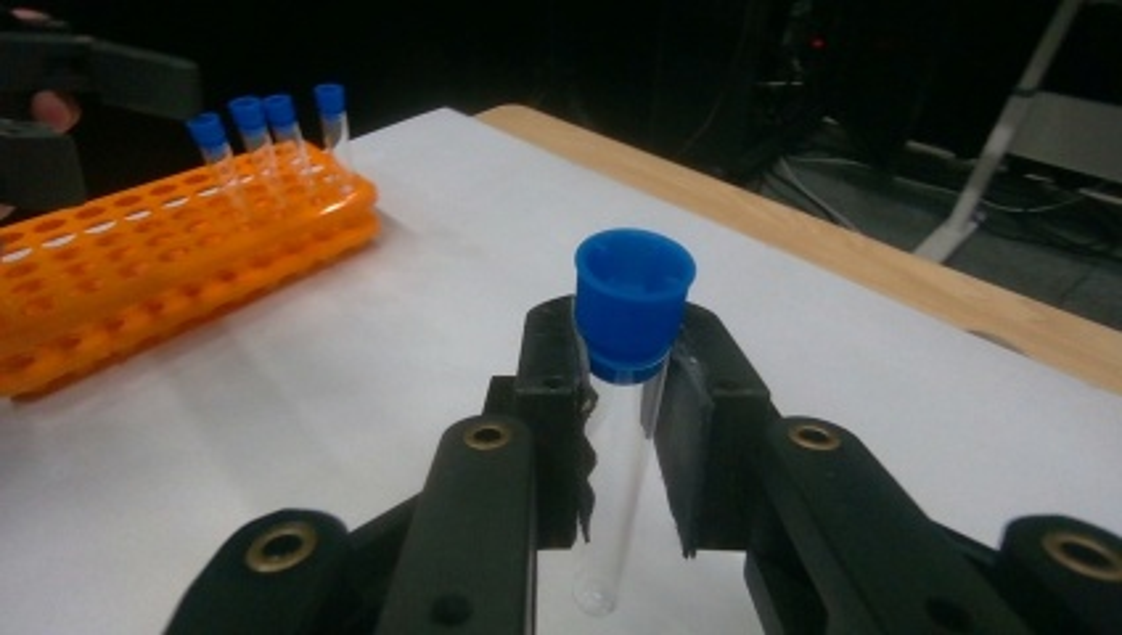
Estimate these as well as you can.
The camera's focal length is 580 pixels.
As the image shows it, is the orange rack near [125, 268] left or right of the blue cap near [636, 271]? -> Left.
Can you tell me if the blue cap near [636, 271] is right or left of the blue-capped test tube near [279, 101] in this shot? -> Right.
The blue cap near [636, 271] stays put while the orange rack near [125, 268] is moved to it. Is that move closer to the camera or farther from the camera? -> Closer.
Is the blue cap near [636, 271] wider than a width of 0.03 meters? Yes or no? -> No.
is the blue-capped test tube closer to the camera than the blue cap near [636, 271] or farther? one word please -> Farther.
